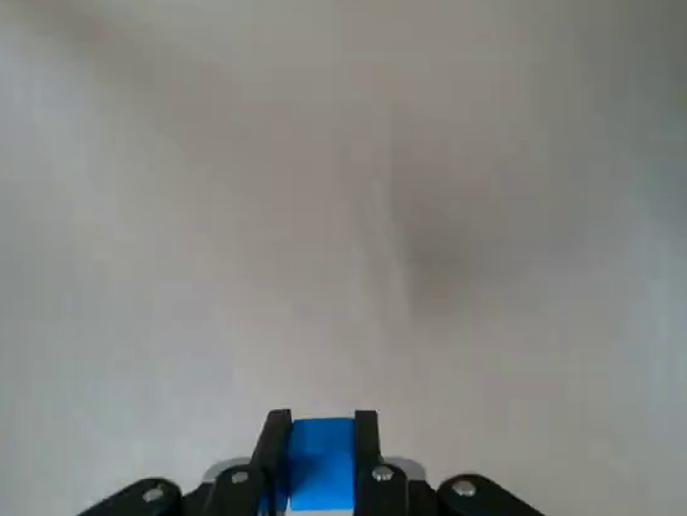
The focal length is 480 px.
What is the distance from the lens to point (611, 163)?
0.239 metres

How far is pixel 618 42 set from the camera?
0.240 metres

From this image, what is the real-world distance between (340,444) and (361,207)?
0.143 metres

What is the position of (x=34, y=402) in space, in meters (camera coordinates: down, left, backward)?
(0.079, 0.169, -0.263)

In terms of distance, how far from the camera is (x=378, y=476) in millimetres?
106

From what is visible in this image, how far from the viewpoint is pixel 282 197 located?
25.5 centimetres

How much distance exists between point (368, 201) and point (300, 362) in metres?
0.092

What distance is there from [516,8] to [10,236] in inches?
11.64

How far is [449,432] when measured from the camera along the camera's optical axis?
0.810 ft

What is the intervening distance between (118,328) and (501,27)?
25.7 cm

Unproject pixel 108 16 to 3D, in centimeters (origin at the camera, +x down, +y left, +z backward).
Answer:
(-13.1, 12.8, -26.3)

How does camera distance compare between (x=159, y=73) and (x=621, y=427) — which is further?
(x=159, y=73)

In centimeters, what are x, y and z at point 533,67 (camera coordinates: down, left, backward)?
(-9.7, -9.8, -24.4)

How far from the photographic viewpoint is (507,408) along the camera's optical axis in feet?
0.799

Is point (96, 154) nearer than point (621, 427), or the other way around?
point (621, 427)

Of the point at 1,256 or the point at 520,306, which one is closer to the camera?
the point at 520,306

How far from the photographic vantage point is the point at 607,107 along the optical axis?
0.240 metres

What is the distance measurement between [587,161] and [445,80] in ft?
0.273

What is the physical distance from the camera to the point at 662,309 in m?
0.235

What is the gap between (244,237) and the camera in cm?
25.7

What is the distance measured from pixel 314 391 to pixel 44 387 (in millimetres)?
149
